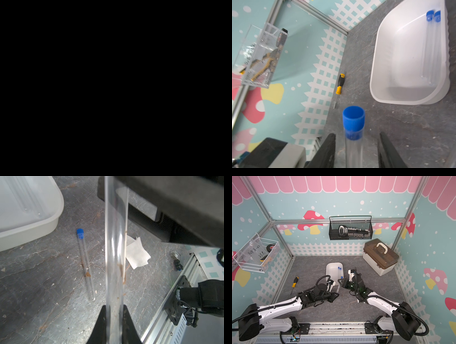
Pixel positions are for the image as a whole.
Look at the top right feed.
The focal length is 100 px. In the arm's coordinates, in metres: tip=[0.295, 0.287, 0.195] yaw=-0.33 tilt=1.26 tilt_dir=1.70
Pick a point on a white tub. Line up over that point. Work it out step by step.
White tub: pixel (385, 56)
Spot straight below the gripper: (438, 147)
Gap right in the image: about -0.047 m
Gap up in the image: about 0.226 m
Image right, in the arm's axes = (cos(yaw), sin(yaw)) = (cos(-0.33), sin(-0.33)) = (0.946, -0.324)
Image up, in the arm's axes = (-sin(yaw), cos(yaw)) = (0.324, 0.946)
Move = gap right * image right + gap up * image up = -0.047 * (0.946, -0.324) + 0.226 * (0.324, 0.946) = (0.029, 0.229) m
New position = tip + move = (0.295, 0.287) + (0.029, 0.229) = (0.324, 0.516) m
Length of the move = sqrt(0.029^2 + 0.229^2) = 0.231 m
Lined up to begin with (within 0.02 m)? 0.231 >= 0.02, so no
